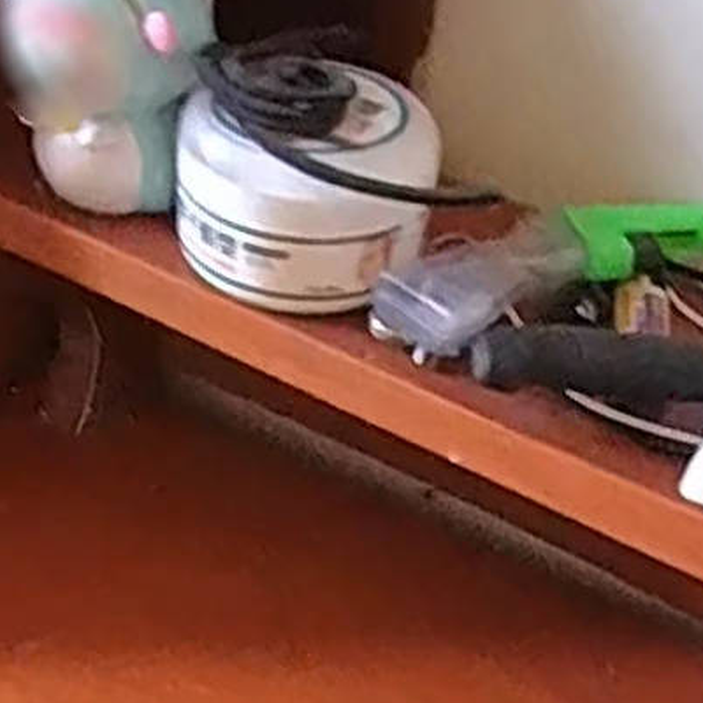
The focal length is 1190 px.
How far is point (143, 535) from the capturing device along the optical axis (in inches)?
25.09

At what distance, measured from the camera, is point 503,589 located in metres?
0.616

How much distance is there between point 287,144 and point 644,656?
12.64 inches

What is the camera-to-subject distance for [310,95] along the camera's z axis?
0.412 metres

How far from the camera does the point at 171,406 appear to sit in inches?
25.40

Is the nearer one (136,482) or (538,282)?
(538,282)

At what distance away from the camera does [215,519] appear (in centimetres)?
64.8

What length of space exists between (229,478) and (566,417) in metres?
0.288

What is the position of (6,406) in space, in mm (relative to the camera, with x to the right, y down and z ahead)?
(-177, 28, 608)

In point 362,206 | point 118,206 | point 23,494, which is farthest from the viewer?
point 23,494

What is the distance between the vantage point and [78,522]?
0.627 m

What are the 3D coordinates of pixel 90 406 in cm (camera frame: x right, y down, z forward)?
(-13.8, 2.9, 62.9)

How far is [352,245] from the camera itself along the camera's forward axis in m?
0.412

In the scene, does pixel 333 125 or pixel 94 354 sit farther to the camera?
pixel 94 354

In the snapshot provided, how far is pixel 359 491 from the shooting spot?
0.642 meters

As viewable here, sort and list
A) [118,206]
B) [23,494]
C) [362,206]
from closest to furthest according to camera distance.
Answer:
[362,206] → [118,206] → [23,494]

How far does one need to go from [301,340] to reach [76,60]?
0.127 meters

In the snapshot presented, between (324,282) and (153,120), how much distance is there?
8.8 centimetres

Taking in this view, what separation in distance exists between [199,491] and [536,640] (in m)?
0.197

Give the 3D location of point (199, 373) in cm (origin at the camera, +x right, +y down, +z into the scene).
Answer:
(-8.2, 1.2, 64.6)

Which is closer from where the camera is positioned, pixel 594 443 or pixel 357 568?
pixel 594 443

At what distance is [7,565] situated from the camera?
0.606 metres

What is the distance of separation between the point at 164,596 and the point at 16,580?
79 millimetres
